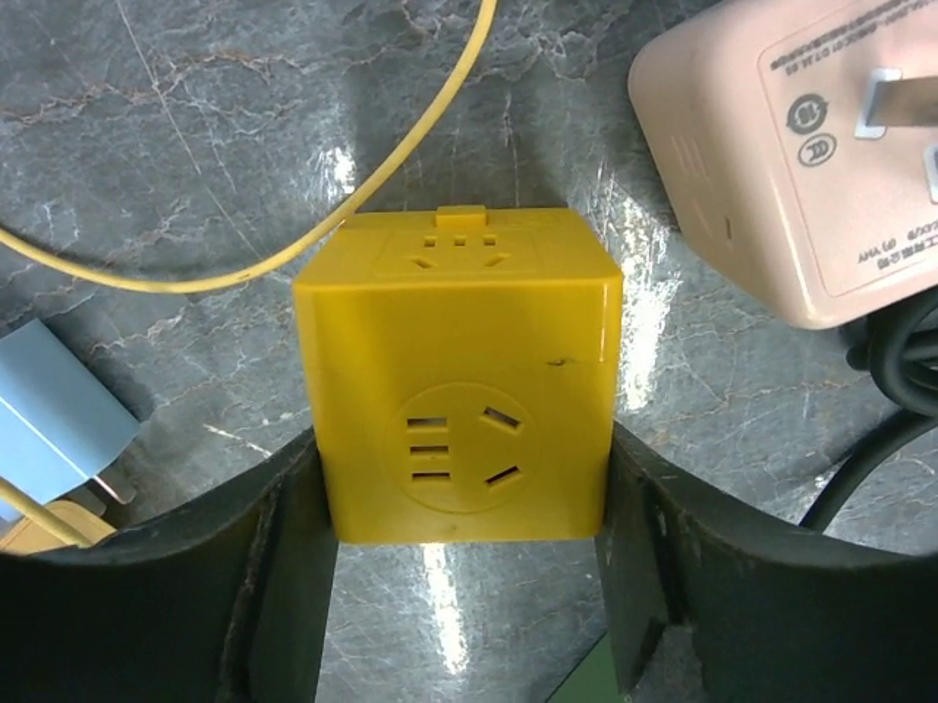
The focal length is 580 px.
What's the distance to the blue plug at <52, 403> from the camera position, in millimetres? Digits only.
151
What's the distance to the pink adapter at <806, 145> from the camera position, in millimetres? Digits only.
87
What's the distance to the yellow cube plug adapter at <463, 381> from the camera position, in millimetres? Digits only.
104
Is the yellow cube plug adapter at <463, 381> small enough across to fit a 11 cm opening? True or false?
True
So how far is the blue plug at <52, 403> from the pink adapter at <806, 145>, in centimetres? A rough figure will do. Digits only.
18
